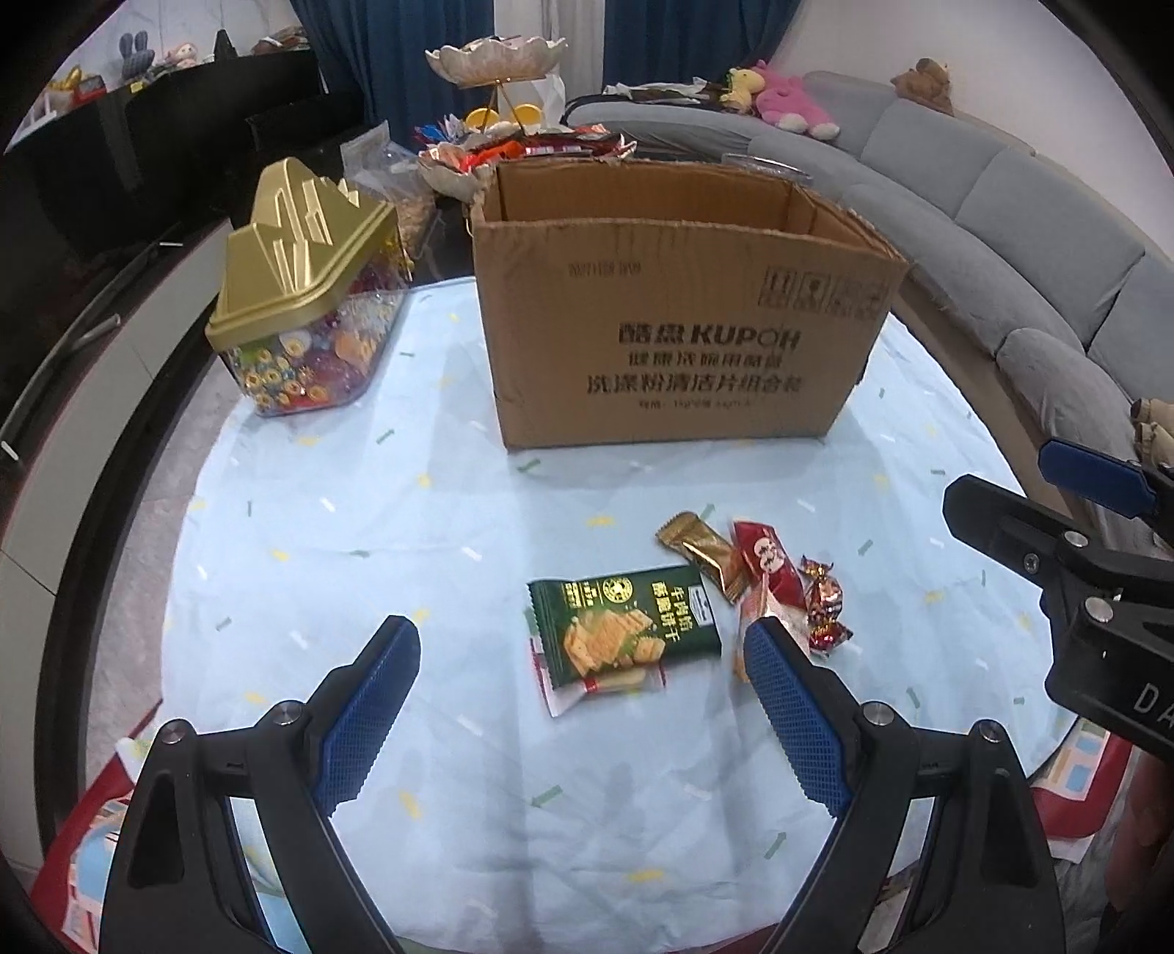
real length of the green cracker pack (centimeters)? Round it. Use a full sentence. A ruler laid along the green cracker pack would read about 8 cm.
Camera distance of the gold packet @ (687, 534) (centimeters)? Round it. Use a full sentence. The camera is separated from the gold packet @ (687, 534) by 25 cm.
